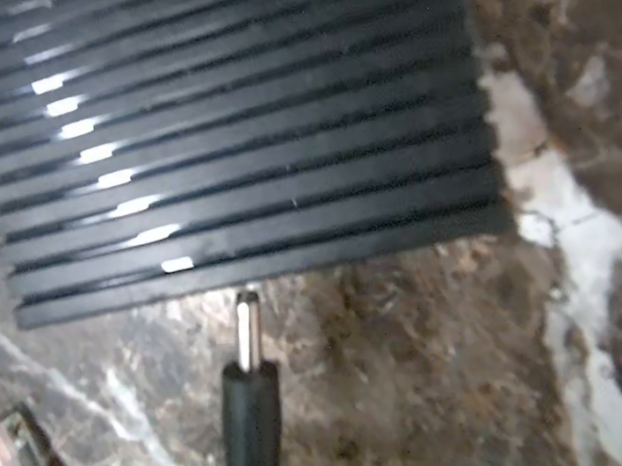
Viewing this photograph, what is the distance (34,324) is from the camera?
10.9cm

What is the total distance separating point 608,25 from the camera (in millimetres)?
89

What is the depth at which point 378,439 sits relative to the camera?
10.6 cm

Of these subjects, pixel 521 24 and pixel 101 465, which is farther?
pixel 101 465

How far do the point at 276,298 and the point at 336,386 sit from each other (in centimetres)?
1.8

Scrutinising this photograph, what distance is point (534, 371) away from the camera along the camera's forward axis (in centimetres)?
10.1

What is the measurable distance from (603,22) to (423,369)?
5.7cm

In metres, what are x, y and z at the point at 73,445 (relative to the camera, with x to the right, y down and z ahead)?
(-0.046, 0.038, 0.114)

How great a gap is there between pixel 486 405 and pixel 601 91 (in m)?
0.050

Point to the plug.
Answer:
[247,405]

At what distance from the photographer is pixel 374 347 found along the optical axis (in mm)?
103

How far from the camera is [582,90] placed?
0.091 meters

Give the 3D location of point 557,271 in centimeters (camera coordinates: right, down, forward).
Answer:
(3.8, 0.5, 9.7)

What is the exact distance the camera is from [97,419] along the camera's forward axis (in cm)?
11.2

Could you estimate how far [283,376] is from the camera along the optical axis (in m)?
0.106

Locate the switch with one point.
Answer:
[203,77]
